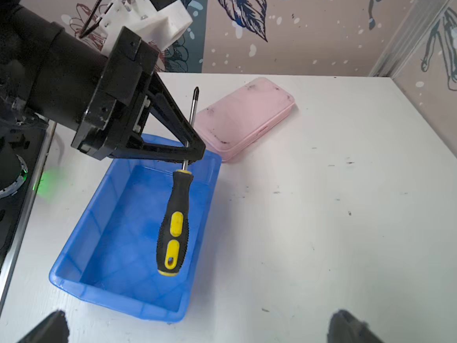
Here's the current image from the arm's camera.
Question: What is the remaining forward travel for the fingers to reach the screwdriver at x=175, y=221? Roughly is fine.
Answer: Approx. 12 centimetres.

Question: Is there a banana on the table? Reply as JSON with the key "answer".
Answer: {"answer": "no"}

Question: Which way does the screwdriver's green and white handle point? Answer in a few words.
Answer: The handle is black and yellow; it points down.

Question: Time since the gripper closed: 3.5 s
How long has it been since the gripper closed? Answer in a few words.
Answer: 3.5 s

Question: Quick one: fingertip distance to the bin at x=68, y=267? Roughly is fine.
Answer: approx 22 centimetres

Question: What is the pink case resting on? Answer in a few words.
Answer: The white tabletop.

